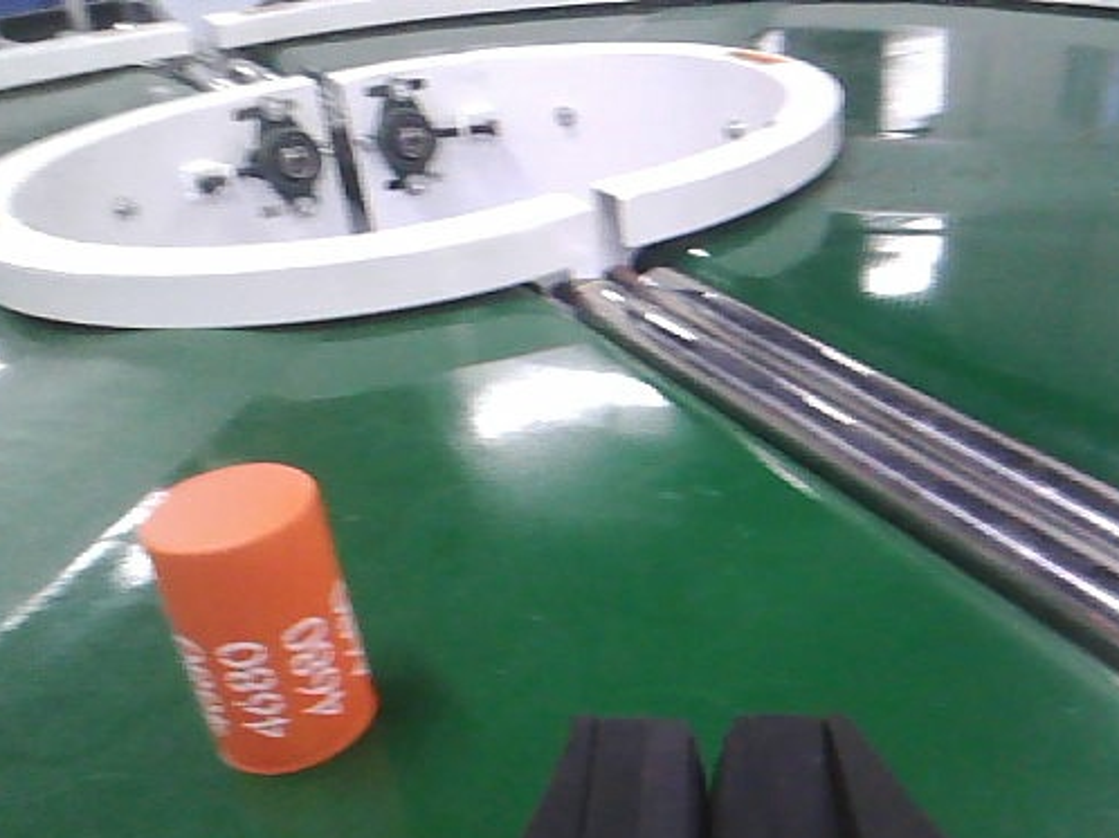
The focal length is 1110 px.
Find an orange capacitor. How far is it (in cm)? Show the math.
Location: (259, 618)
Edge pixels: (215, 471), (314, 767)
Size in pixels = √((314 - 215)² + (767 - 471)²) = 312 px
True size ≈ 8.9 cm
Depth = focal length · true size / size in pixels = 1110 · 8.9 / 312 = 31.7 cm
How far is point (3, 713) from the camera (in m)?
0.35
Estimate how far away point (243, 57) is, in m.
1.39
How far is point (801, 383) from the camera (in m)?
0.51
